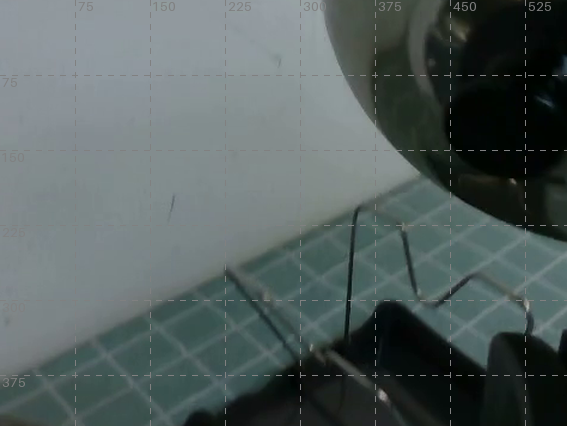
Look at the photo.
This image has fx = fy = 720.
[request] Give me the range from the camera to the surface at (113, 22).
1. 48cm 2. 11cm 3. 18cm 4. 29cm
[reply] 1
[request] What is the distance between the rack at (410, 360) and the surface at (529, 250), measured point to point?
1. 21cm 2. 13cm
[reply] 1
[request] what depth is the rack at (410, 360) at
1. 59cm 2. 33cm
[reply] 1
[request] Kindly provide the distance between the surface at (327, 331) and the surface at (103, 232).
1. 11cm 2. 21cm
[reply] 2
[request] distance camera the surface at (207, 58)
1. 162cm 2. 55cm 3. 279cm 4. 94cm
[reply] 2
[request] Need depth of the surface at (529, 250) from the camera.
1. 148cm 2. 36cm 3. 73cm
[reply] 3
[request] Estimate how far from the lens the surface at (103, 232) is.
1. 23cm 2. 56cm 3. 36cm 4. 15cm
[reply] 2
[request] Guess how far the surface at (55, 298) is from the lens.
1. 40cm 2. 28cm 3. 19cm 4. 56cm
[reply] 4
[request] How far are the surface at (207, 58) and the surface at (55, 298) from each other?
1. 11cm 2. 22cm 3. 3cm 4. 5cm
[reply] 2
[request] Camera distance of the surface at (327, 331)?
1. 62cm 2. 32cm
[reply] 1
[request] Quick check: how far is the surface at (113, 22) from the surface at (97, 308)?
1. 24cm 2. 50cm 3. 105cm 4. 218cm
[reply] 1
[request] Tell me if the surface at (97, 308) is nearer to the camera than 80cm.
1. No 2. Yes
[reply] 2
